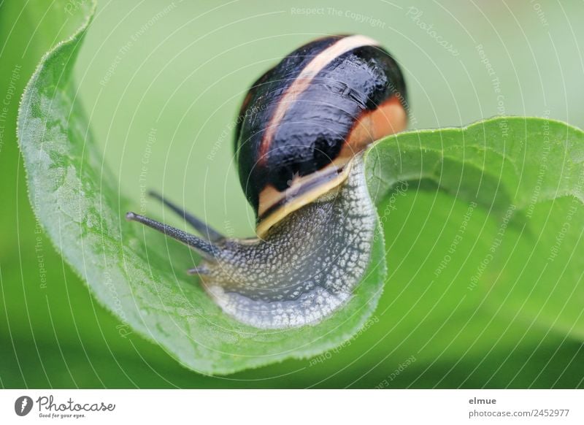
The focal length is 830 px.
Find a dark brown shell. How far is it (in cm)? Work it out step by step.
Position in the image: (314, 121)
Endpoints: (247, 197), (382, 48)
Size in pixels = √((382 - 247)² + (197 - 48)²) = 201 px
True size ≈ 2.2 cm
Distance = focal length × true size / size in pixels = 830 × 2.2 / 201 = 9.1 cm
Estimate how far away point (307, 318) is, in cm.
8.5
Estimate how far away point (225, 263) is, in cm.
8.8
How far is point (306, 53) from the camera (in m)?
0.089
